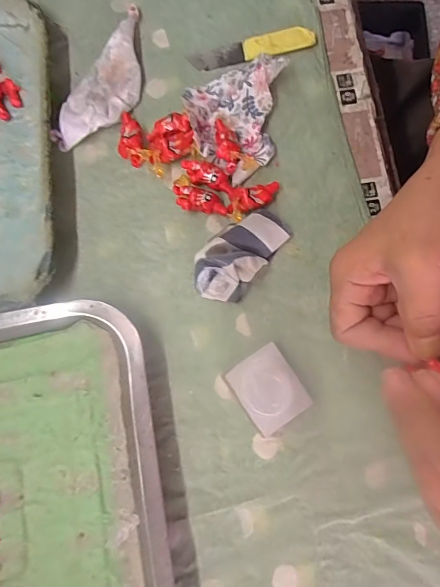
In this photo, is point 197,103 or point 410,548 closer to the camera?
point 410,548

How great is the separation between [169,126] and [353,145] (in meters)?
0.146

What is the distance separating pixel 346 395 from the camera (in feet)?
0.917

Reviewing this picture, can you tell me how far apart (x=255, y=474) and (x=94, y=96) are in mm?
308

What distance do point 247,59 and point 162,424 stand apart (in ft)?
0.962

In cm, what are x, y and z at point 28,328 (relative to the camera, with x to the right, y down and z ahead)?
(-13.0, 2.3, 28.8)

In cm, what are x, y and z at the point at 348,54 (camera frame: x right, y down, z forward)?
(10.8, -20.0, 32.0)

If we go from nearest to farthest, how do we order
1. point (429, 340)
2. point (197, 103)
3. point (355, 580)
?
point (429, 340)
point (355, 580)
point (197, 103)

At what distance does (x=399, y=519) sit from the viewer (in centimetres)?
26.8

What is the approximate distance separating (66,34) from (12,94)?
7.2cm

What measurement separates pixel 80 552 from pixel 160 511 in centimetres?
6.2

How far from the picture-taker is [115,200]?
0.316 meters

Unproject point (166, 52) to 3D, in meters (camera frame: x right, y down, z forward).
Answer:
(-0.044, -0.202, 0.330)

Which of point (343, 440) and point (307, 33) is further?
point (307, 33)

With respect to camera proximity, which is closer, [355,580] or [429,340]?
[429,340]

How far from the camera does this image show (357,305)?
249 mm

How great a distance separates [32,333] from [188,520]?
164 millimetres

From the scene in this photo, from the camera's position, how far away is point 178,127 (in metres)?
0.307

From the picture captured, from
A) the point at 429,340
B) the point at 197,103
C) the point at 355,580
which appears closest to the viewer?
the point at 429,340

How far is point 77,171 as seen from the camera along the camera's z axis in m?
0.321

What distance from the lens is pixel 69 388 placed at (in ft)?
0.961

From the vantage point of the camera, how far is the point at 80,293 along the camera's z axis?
0.306 meters

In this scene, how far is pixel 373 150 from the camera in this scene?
309mm
